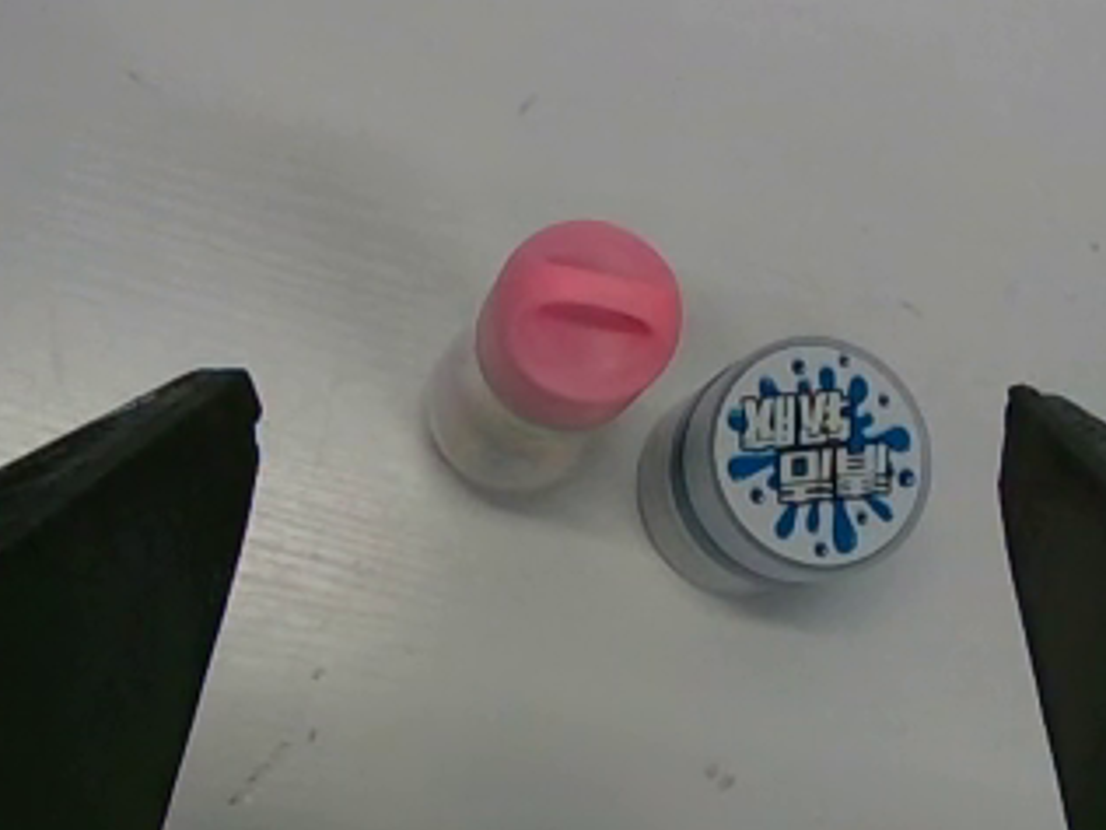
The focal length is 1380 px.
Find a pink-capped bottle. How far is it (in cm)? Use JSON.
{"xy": [579, 327], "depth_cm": 28.9}
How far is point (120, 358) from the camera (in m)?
0.382
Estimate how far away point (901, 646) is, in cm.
41.9
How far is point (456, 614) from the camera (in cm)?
38.6
